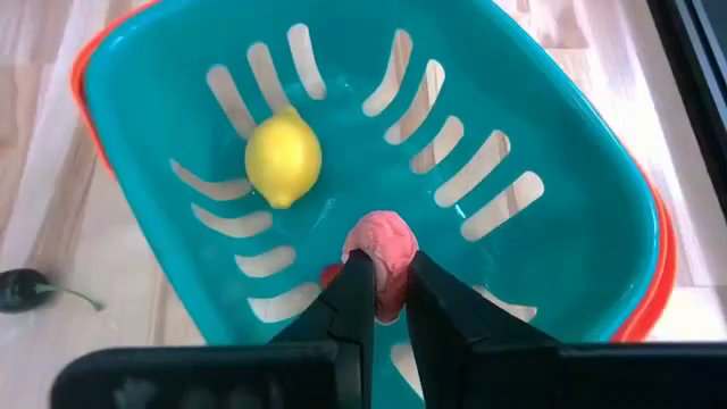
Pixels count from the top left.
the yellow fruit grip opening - 1.8 inches
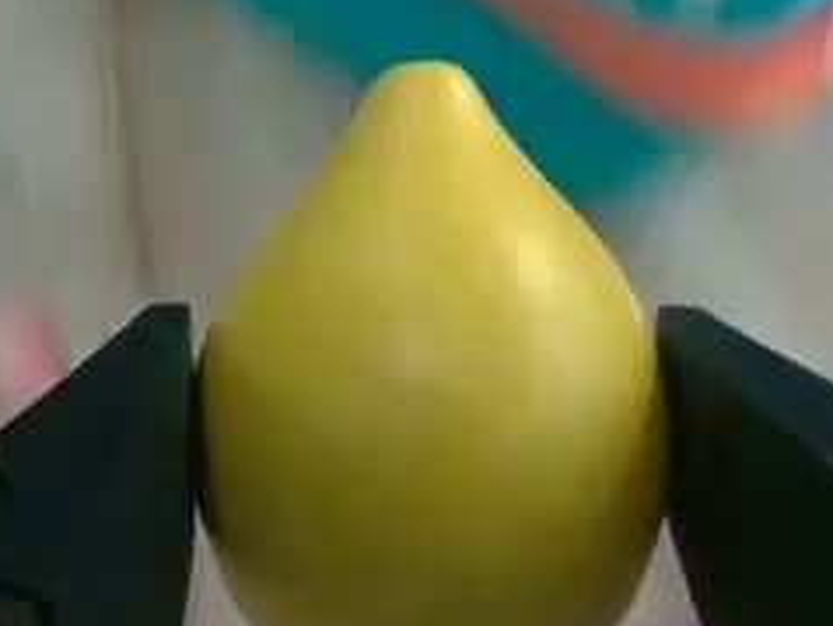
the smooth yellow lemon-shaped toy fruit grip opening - 1.7 inches
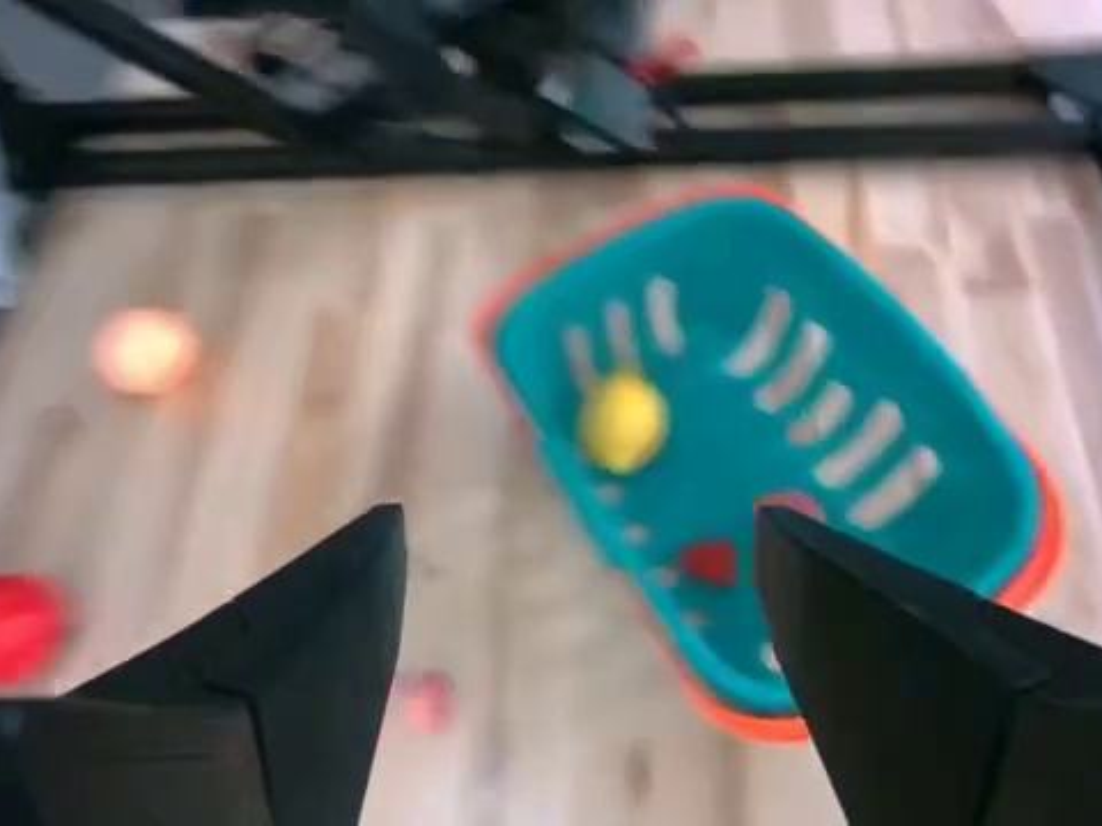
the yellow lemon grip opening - 1.7 inches
